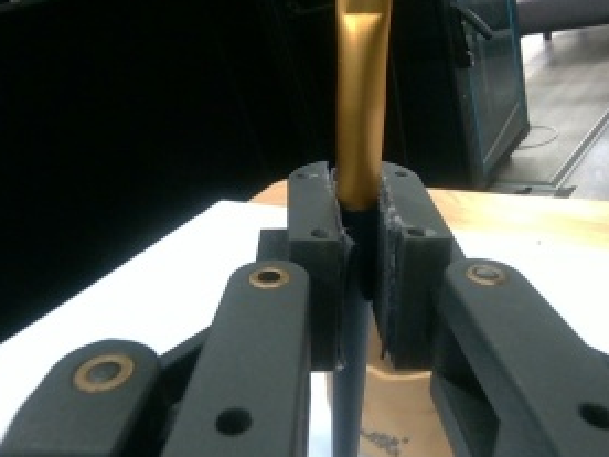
From this vantage point, how far off is the holder at column 389, row 411? I need it in centimeters. Just the number. 20.0
what is distance of the brush at column 360, row 120 to the camera
I need it in centimeters. Just the number. 9.4
am i right that point column 186, row 204 is further from camera than point column 18, row 230 Yep.
How much depth separates point column 471, row 409 from point column 497, row 93? I need it in centimeters. Just the number. 177.8
Of point column 206, row 3 and point column 25, row 316, which one is farther from the camera? point column 206, row 3
distance from the brush at column 360, row 120 to the holder at column 389, row 411? I need it in centimeters. Just the number. 14.6
What distance separates point column 577, row 124 from the camera? I need it in centimeters. Just the number. 213.1
